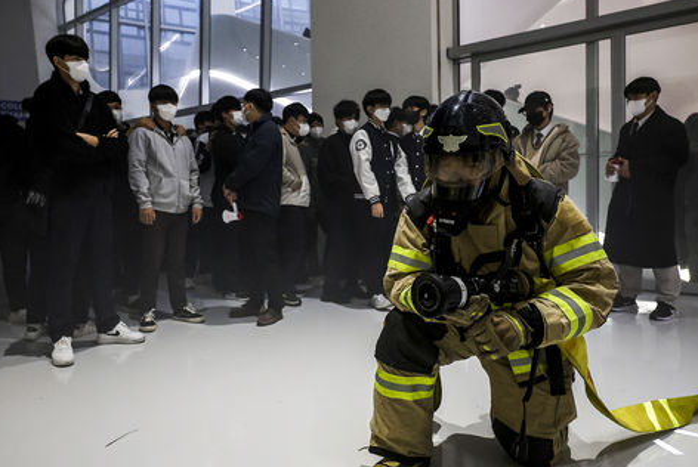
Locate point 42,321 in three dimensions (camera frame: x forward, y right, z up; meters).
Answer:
(3.25, -1.90, -0.55)

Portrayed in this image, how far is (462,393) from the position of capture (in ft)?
7.85

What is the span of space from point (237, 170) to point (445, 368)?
73.8 inches

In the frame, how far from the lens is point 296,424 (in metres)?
2.03

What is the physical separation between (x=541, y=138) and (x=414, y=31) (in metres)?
1.93

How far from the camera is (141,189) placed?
333 centimetres

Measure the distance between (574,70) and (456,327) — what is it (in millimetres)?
4242

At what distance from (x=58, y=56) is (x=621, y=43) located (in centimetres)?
439

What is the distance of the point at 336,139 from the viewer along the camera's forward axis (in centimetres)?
446

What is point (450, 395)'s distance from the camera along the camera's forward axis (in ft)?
7.79

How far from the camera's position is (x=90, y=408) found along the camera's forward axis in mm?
2190

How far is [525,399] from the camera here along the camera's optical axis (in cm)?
156

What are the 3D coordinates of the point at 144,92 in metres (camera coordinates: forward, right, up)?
(9.93, -3.86, 2.65)

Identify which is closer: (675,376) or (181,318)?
(675,376)

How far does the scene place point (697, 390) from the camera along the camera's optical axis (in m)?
2.40

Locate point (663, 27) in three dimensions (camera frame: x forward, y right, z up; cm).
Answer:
(454, 259, 171)

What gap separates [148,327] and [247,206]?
1.03 metres

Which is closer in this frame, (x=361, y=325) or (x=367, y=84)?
(x=361, y=325)

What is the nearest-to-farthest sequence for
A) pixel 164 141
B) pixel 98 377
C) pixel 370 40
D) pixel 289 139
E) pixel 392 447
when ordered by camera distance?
pixel 392 447 < pixel 98 377 < pixel 164 141 < pixel 289 139 < pixel 370 40

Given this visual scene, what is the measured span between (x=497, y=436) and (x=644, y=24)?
13.8 ft

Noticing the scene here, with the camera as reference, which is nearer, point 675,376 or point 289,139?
point 675,376

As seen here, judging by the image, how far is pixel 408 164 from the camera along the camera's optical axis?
443 centimetres

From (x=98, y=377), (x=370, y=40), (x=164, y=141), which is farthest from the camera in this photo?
(x=370, y=40)
